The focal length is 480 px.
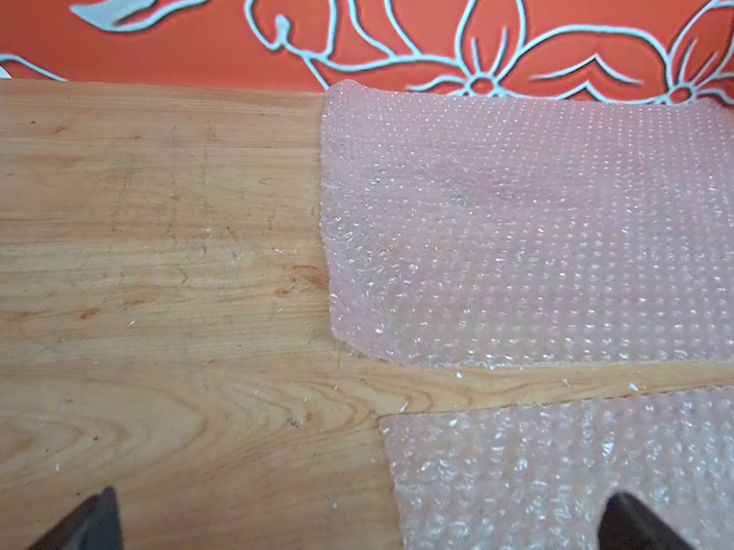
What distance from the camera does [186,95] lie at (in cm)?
42.9

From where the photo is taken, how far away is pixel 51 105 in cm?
39.5

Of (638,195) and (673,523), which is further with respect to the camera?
(638,195)

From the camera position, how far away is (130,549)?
17.1cm

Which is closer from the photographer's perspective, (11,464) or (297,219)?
(11,464)

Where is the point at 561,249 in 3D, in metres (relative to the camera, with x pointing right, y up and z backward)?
(0.125, 0.016, -0.310)

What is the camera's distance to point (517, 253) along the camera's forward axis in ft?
0.994

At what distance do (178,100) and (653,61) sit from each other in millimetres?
493

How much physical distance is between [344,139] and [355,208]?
0.095m

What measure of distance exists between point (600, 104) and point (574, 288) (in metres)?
0.294

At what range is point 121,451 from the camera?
0.638 ft

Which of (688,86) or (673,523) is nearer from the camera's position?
(673,523)

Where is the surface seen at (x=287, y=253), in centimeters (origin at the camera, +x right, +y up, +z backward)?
(-4.7, 1.3, -28.7)

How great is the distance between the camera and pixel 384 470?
198 millimetres

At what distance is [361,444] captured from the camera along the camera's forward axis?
8.07 inches

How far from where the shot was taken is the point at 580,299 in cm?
27.8

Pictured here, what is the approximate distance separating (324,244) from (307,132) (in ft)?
0.475

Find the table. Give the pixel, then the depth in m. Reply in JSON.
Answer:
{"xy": [41, 277], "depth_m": 0.257}
